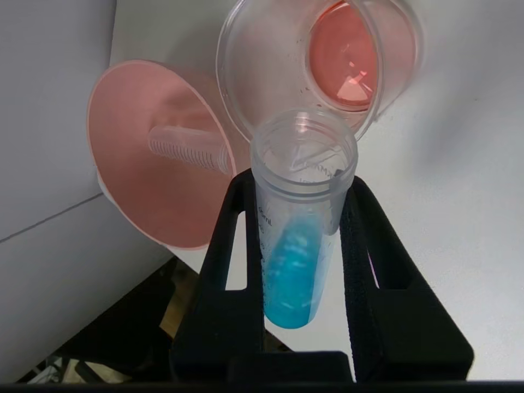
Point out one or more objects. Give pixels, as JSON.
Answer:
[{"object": "container", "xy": [260, 71]}, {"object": "empty clear tube", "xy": [189, 149]}]

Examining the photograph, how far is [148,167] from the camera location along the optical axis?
0.33 metres

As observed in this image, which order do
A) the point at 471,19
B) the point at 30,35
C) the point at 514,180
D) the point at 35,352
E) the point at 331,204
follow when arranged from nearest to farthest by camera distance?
1. the point at 331,204
2. the point at 471,19
3. the point at 514,180
4. the point at 30,35
5. the point at 35,352

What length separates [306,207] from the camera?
0.11 m

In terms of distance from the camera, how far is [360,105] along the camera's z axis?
24.7cm

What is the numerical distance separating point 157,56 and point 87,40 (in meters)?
0.06

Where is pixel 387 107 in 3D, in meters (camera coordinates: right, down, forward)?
(0.088, -0.062, 0.243)

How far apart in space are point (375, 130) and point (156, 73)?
0.17 m

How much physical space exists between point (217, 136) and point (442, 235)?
185 millimetres

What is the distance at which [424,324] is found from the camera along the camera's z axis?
70mm

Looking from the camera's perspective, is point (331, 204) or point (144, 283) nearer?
point (331, 204)

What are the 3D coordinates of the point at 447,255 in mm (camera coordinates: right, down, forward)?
(141, 45, 263)

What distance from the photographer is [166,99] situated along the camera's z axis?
0.31 meters

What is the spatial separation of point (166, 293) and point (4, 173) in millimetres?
1027

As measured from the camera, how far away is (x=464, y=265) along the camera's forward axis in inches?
10.22

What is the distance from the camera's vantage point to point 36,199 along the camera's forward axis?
1.254ft

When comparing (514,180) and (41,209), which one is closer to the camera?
(514,180)

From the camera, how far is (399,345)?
0.217 ft
